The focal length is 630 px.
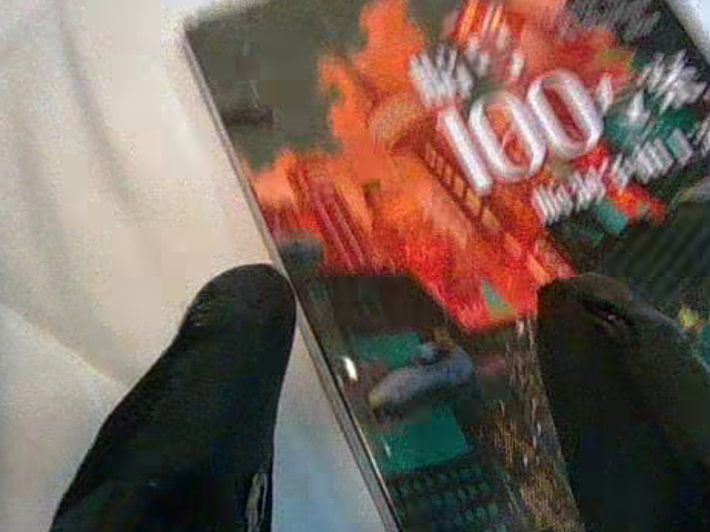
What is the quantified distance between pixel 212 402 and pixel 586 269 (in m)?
0.100

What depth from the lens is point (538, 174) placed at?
14.7 centimetres

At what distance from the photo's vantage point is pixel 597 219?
0.144 metres

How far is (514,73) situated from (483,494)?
10.2 cm

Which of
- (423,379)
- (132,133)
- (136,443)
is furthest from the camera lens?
(132,133)

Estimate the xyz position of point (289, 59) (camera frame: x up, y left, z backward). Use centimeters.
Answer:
(5.1, 1.6, -15.4)

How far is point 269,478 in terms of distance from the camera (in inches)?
3.91

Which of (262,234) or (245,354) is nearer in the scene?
(245,354)

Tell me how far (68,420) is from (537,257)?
0.343 ft

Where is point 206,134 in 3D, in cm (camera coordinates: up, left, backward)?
(3.2, 3.6, -15.2)

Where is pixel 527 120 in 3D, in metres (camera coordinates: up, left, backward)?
(0.036, -0.043, -0.153)

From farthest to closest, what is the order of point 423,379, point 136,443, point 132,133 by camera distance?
point 132,133, point 423,379, point 136,443

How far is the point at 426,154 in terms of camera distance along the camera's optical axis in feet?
0.483

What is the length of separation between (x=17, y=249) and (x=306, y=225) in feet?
0.211

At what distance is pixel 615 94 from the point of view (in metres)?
0.158

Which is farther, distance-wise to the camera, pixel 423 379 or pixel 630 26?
pixel 630 26

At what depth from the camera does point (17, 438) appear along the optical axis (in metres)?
0.123

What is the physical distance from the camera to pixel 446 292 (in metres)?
0.134

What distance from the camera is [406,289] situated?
0.439 feet

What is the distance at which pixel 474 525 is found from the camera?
11.7 centimetres

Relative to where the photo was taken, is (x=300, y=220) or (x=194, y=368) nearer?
(x=194, y=368)

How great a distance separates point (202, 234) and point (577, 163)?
91mm

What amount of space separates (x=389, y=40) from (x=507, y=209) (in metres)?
0.054
